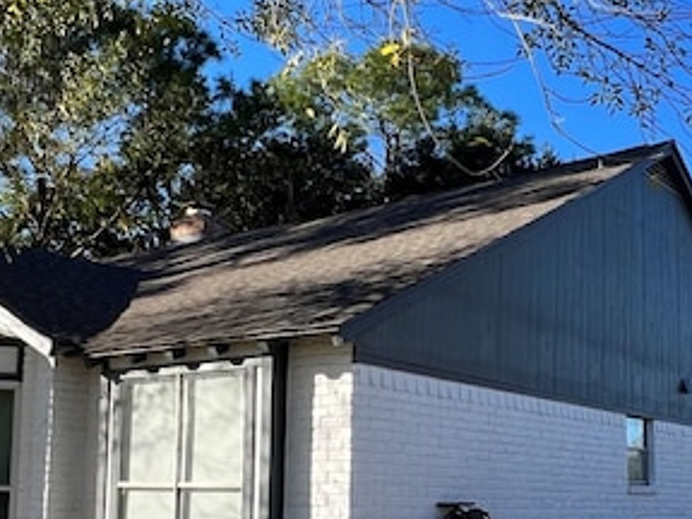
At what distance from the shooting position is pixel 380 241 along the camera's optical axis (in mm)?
12798

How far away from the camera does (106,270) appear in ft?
48.9

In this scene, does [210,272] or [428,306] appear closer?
[428,306]

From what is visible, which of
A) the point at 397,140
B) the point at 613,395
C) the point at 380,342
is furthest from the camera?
the point at 397,140

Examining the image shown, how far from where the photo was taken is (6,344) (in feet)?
38.2

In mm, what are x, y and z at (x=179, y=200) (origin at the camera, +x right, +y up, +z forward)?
(-4569, 1561, 29232)

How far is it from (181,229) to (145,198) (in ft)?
28.6

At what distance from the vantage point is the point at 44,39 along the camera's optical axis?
9.49 m

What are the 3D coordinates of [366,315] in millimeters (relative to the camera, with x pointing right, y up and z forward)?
(183, -504, 9168)

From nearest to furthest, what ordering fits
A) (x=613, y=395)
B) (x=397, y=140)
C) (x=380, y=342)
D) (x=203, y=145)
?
(x=380, y=342) < (x=613, y=395) < (x=397, y=140) < (x=203, y=145)

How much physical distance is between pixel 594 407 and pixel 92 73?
23.7ft

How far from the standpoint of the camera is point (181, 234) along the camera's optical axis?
20.3 meters

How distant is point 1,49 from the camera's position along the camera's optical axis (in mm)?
9099

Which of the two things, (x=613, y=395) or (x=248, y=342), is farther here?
(x=613, y=395)

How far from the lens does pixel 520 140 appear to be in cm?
2961

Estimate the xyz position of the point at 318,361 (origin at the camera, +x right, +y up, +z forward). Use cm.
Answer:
(-25, -94, 947)

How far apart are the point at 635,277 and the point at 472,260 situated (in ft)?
15.1

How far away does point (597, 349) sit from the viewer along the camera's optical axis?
524 inches

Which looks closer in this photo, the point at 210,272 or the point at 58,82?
the point at 58,82

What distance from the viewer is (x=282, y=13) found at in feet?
22.8

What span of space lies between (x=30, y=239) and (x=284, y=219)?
30.2 ft

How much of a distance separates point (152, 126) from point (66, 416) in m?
11.5

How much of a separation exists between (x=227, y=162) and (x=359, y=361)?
20.6 m
